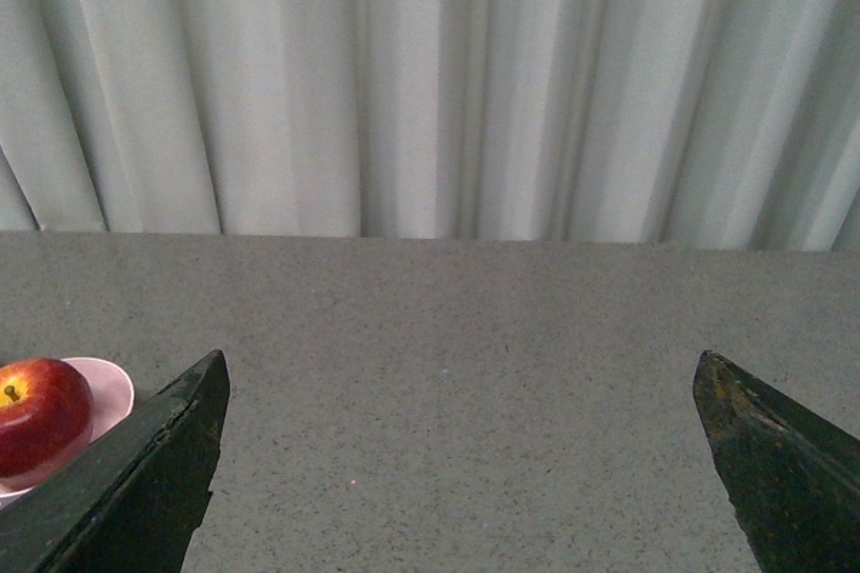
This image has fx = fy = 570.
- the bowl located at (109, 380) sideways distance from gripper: Left 0.237 meters.
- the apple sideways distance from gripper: Left 0.251 meters.
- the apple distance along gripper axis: 0.176 meters.
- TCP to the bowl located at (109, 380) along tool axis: 0.247 meters.
